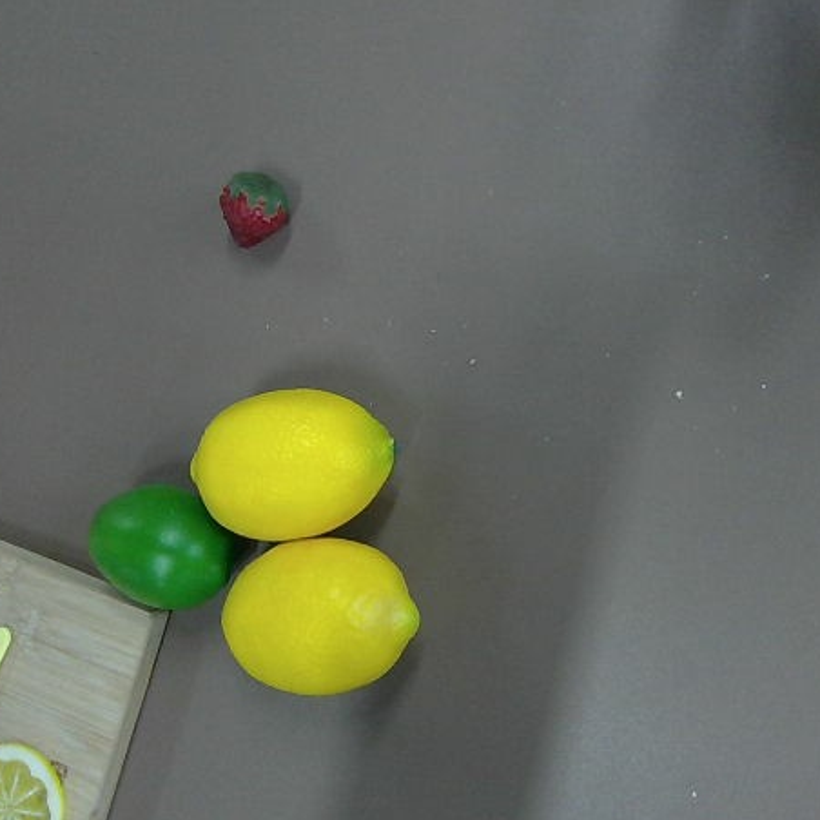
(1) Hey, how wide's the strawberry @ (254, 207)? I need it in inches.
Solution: Looks like 1.2 in.
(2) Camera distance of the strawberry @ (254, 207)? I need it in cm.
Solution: Roughly 39.7 cm.
